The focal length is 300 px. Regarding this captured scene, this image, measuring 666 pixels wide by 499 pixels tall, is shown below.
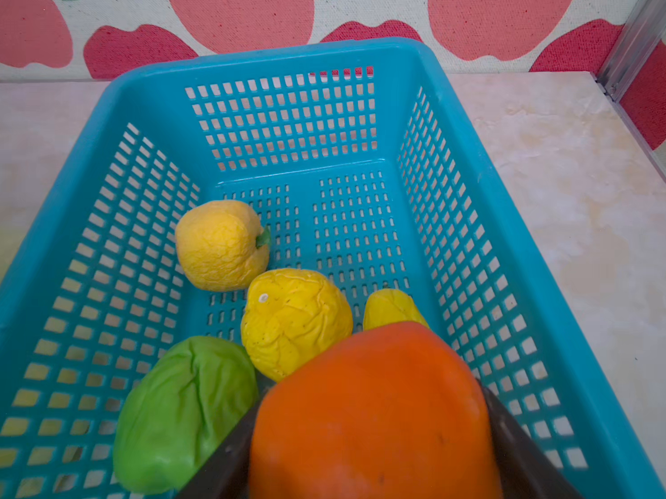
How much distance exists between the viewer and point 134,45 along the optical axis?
46.6 cm

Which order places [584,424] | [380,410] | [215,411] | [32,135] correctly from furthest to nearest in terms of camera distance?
[32,135] → [215,411] → [584,424] → [380,410]

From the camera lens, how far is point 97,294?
208mm

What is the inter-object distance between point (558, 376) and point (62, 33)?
675 mm

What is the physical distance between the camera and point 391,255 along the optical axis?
26.5 cm

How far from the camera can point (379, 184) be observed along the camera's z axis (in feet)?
1.012

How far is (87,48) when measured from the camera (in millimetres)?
478

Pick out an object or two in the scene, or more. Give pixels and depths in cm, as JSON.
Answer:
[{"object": "orange fruit", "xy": [373, 386], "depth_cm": 7.3}, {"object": "basket", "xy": [266, 56], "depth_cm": 26.1}]

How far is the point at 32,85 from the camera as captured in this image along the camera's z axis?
478 millimetres

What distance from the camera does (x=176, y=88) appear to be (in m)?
0.273

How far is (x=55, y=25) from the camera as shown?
1.507 feet

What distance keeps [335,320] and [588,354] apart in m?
0.126

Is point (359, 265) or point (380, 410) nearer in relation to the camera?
point (380, 410)

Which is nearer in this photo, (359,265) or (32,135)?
(359,265)

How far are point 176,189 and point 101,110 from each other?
0.231 feet

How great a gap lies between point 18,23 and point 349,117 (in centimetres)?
50.3

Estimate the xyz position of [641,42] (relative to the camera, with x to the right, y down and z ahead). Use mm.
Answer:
(414, -261, 336)

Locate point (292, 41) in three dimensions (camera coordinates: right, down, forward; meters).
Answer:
(-0.056, -0.282, 0.432)
